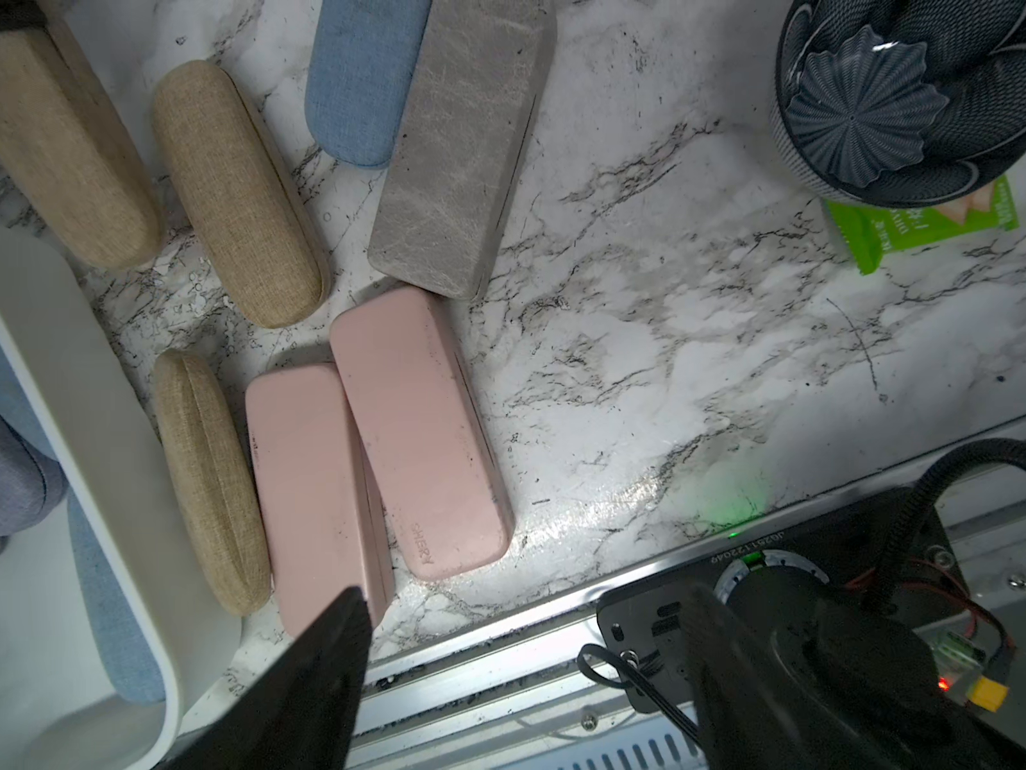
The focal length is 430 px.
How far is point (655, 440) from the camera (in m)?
0.269
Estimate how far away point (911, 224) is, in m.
0.227
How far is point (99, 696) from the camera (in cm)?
33.6
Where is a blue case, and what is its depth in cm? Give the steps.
Position in the image: (368, 36)
Edges: (310, 64), (408, 86)
Span in pixels = √((408 - 310)² + (86 - 64)²) = 100 px
Physical span ≈ 5.8 cm
Distance from the camera = focal length × physical span / span in pixels = 430 × 5.8 / 100 = 24.9 cm
